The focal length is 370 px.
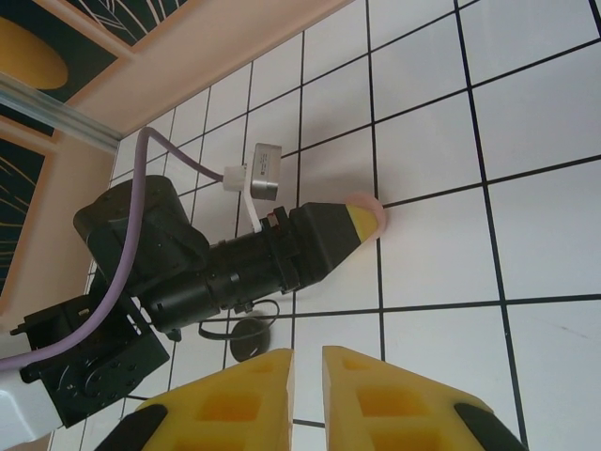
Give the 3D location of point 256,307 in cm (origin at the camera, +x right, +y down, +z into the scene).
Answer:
(-4.9, 8.9, 42.0)

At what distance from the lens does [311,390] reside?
353mm

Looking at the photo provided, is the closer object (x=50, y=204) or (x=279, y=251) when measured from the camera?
(x=279, y=251)

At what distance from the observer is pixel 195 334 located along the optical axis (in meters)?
0.48

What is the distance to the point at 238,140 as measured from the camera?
1.783 feet

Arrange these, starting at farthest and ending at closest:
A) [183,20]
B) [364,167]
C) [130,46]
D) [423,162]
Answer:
[130,46] > [183,20] > [364,167] > [423,162]

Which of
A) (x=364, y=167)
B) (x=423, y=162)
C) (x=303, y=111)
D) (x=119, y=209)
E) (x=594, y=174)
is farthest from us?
(x=303, y=111)

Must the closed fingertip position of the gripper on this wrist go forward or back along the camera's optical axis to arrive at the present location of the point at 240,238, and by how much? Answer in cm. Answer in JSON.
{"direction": "forward", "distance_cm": 19.2}

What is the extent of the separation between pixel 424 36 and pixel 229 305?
13.54 inches

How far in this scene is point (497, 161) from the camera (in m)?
0.31

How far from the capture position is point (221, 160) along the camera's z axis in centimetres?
55.5

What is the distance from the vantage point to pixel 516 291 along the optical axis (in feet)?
0.90

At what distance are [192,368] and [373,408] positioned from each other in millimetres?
440

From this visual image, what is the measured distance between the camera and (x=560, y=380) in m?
0.24

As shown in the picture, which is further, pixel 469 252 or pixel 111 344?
pixel 469 252

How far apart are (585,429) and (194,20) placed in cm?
64.9

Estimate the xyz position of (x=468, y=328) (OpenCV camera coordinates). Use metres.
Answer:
(0.131, 0.077, 0.287)

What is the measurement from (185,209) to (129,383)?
345 mm

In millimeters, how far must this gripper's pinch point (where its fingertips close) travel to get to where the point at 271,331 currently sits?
320

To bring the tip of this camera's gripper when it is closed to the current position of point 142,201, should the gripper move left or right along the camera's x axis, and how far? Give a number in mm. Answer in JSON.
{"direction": "left", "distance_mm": 97}

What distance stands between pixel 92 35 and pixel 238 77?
0.25 meters

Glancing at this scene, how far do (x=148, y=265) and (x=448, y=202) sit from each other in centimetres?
24.9

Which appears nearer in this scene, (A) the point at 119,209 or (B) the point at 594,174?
(A) the point at 119,209

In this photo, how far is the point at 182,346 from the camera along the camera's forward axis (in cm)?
48.4

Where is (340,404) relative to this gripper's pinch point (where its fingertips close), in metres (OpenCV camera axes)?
(0.005, -0.004, -0.030)

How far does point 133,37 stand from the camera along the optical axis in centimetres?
59.7

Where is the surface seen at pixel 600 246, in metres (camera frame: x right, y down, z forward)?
(0.206, 0.012, 0.252)
